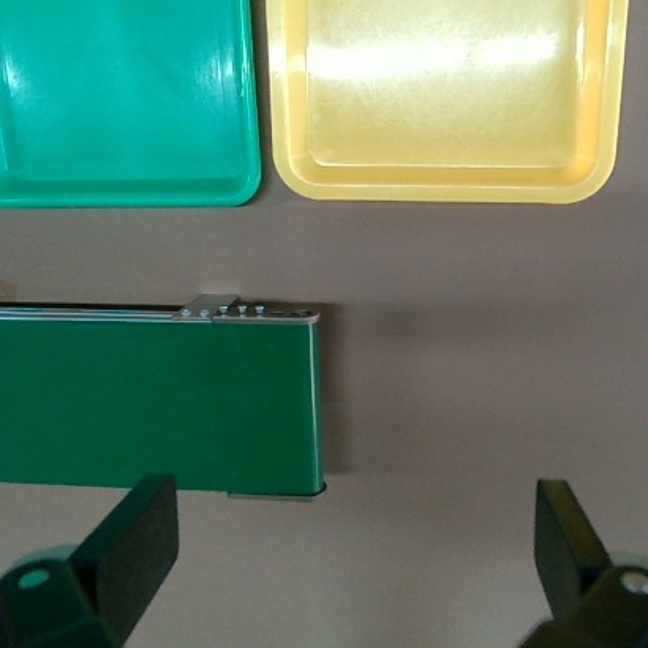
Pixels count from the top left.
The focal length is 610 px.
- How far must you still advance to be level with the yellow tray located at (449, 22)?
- Moving straight along its axis, the tool tip reaches the level of the yellow tray located at (449, 22) after 33.6 cm.
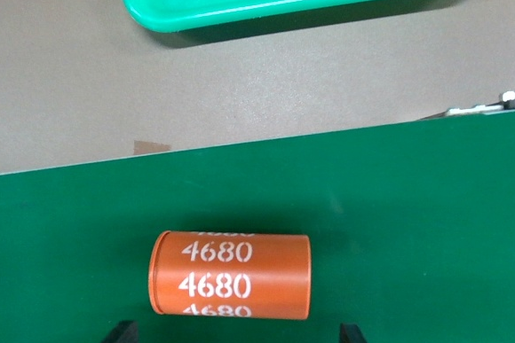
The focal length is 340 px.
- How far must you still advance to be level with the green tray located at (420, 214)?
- Moving straight along its axis, the tool tip reaches the level of the green tray located at (420, 214) after 3.8 cm.
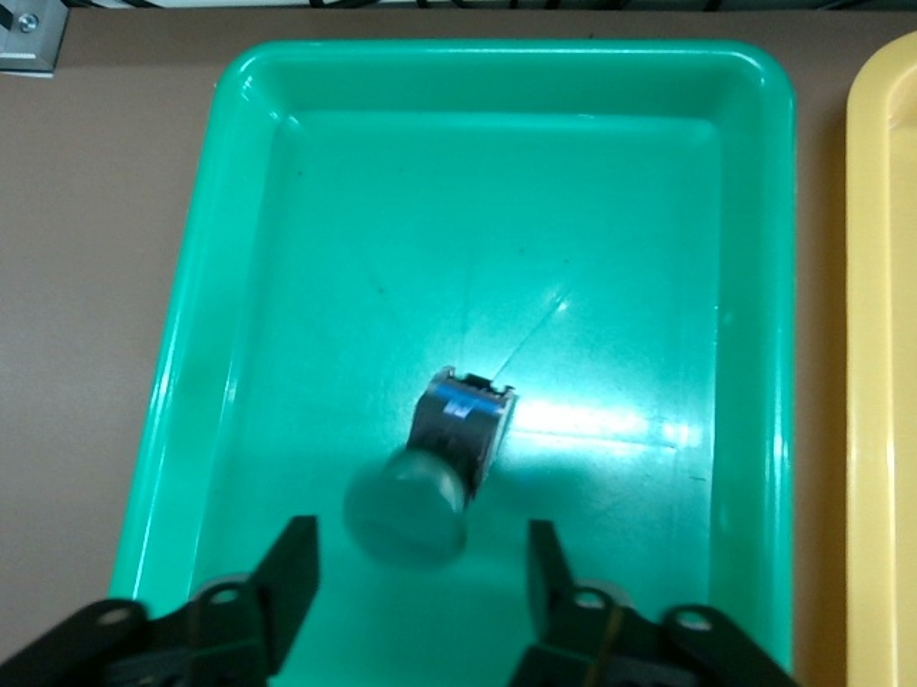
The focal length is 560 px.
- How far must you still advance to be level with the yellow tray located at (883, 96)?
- Moving straight along its axis, the tool tip reaches the level of the yellow tray located at (883, 96) after 6.2 cm.
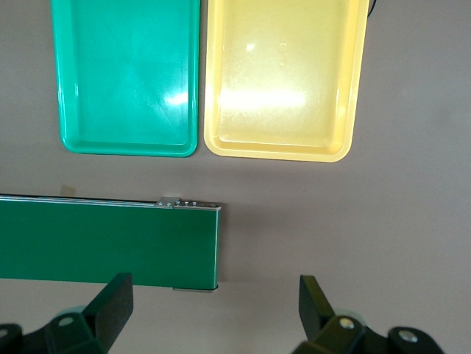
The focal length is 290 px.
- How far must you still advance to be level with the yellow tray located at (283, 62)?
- Moving straight along its axis, the tool tip reaches the level of the yellow tray located at (283, 62) after 37.4 cm.
